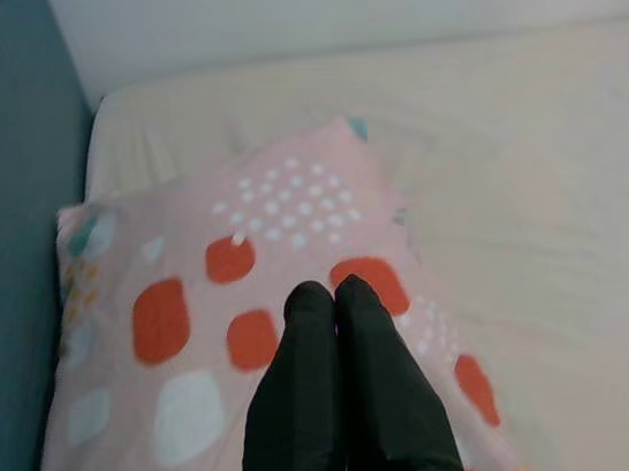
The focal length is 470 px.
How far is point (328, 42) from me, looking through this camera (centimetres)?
88.1 centimetres.
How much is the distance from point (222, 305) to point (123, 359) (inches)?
3.0 inches.
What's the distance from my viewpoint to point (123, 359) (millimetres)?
322 millimetres.
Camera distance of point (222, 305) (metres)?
0.332 metres.
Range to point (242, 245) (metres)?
0.369 metres.
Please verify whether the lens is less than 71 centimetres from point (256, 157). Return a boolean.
True
